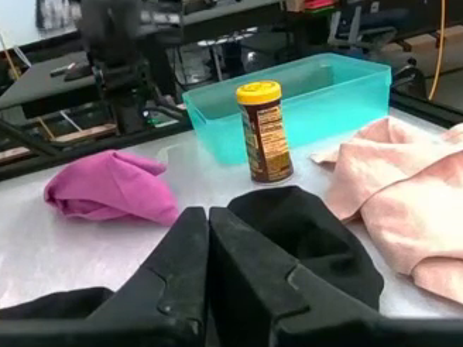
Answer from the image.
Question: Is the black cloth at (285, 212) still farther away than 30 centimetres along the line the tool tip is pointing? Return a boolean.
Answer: False

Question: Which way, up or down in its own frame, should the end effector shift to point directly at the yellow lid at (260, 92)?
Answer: Down

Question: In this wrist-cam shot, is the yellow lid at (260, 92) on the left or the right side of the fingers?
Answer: Right

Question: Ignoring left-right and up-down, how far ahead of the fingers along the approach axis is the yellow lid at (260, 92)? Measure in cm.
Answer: 38.3 centimetres

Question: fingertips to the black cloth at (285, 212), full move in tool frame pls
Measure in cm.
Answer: Right 7.8 centimetres, down 10.9 centimetres, forward 20.7 centimetres

